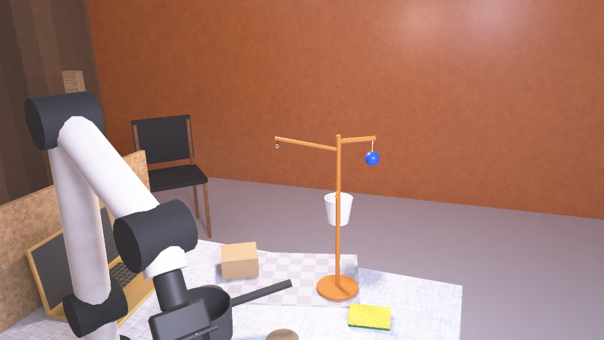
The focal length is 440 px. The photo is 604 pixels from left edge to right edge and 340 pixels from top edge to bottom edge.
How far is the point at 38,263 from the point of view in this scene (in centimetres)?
123.7

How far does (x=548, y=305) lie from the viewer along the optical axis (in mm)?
2435

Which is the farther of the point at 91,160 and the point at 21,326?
the point at 21,326

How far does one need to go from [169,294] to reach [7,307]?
77.4 cm

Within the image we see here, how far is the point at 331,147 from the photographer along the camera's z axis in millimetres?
1226

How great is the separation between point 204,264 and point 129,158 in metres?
0.478

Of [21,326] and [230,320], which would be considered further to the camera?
[21,326]

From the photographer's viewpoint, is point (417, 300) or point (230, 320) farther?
point (417, 300)

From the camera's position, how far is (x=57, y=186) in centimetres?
89.2

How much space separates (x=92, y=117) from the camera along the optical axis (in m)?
0.864

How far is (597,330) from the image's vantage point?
223.5 cm

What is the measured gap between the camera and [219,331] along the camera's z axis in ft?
2.533

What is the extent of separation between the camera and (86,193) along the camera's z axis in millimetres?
911

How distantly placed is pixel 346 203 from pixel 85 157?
80.3 centimetres

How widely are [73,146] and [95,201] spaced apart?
0.166 meters

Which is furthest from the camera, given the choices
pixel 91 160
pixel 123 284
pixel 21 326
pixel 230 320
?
pixel 123 284

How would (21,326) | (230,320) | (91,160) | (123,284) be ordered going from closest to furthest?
(91,160)
(230,320)
(21,326)
(123,284)

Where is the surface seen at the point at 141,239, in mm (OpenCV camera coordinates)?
(-263, 114, 722)

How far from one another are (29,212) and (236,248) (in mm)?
619

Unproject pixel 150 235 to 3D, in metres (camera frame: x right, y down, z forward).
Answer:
(-0.251, 0.108, 0.734)

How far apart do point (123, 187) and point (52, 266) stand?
27.08 inches

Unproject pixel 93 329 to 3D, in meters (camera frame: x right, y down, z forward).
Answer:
(-0.476, 0.364, 1.008)

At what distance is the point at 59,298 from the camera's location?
1302mm
